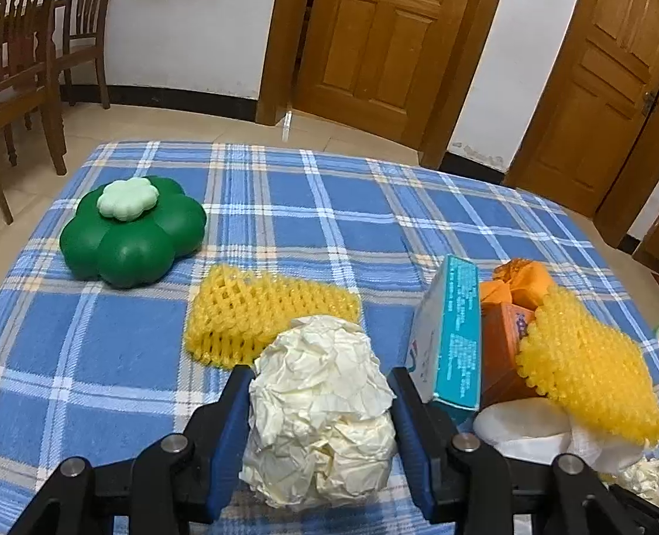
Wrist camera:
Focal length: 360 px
The range from the camera to the surface at (x=491, y=378) is 159 mm.
The straight-line distance between the surface at (x=296, y=263) and the surface at (x=266, y=266) is 19 mm.
In this photo, of the surface at (x=157, y=377) and the surface at (x=266, y=266), the one closer to the camera is the surface at (x=157, y=377).
The distance from the camera to the surface at (x=299, y=191) exceeds that to the surface at (x=296, y=263) by 63 mm.
Measured point to point, the surface at (x=157, y=377) and the surface at (x=223, y=214) are 135 mm apart.
Of the two, the surface at (x=172, y=122) and the surface at (x=223, y=214), the one nearest the camera is the surface at (x=223, y=214).
